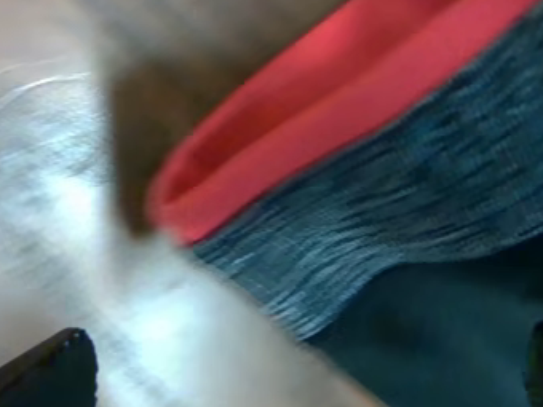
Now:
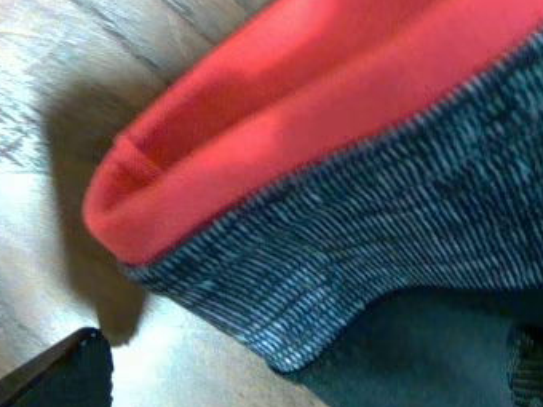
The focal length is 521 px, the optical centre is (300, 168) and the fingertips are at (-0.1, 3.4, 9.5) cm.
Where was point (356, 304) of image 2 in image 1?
[357, 277]
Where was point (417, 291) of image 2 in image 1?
[405, 266]
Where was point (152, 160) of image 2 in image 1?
[202, 165]
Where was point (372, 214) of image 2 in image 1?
[362, 200]
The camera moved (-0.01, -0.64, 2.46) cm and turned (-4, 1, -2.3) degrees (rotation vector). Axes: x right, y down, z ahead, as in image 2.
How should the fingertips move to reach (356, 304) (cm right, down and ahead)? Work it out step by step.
Same point in image 1: (357, 277)
Lens distortion: small
Corrected for the turn = (357, 277) rotated by (4, -1, 2.3) degrees = (344, 241)
Disparity in y = 241 - 304 = -63 px
Pixels from centre = 241 - 168 = 73 px
Depth = (focal length * move down - pixels from centre * move ahead) / disparity = (521 * (-0.64) - 73 * 2.46) / (-63) = (-333.44 - 179.58) / (-63) = -513.02 / (-63) = 8.1 cm
Right of the camera = (x - centre x) * depth / focal length = (356 - 300) * 8.1 / 521 = 0.9 cm
Down from the camera = (y - centre y) * depth / focal length = (304 - 168) * 8.1 / 521 = 2.1 cm
From the fingertips = (right, down, depth) - fingertips = (0.9, 2.1, 8.1) - (-0.1, 3.4, 9.5) = (1.0, -1.3, -1.4) cm
Between the fingers? maybe
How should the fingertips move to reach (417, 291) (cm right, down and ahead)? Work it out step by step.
Same point in image 1: (405, 266)
Lens distortion: small
Corrected for the turn = (405, 266) rotated by (4, -1, 2.3) degrees = (391, 232)
Disparity in y = 232 - 291 = -59 px
Pixels from centre = 232 - 168 = 64 px
Depth = (focal length * move down - pixels from centre * move ahead) / disparity = (521 * (-0.64) - 64 * 2.46) / (-59) = (-333.44 - 157.44) / (-59) = -490.88 / (-59) = 8.3 cm
Right of the camera = (x - centre x) * depth / focal length = (417 - 300) * 8.3 / 521 = 1.9 cm
Down from the camera = (y - centre y) * depth / focal length = (291 - 168) * 8.3 / 521 = 2.0 cm
From the fingertips = (right, down, depth) - fingertips = (1.9, 2.0, 8.3) - (-0.1, 3.4, 9.5) = (2.0, -1.4, -1.2) cm
Between the fingers? no
